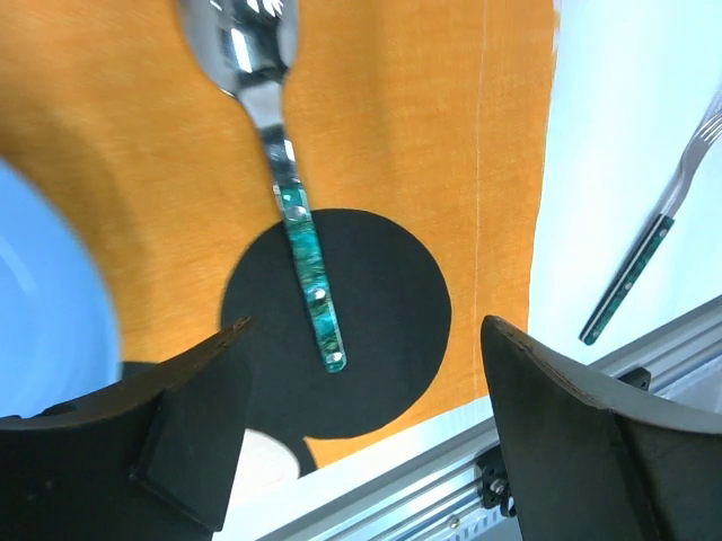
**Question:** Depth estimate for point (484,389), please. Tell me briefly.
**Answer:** The camera is separated from point (484,389) by 327 mm.

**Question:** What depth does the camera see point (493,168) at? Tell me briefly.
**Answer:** The camera depth at point (493,168) is 243 mm.

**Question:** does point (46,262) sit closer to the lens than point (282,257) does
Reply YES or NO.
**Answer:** YES

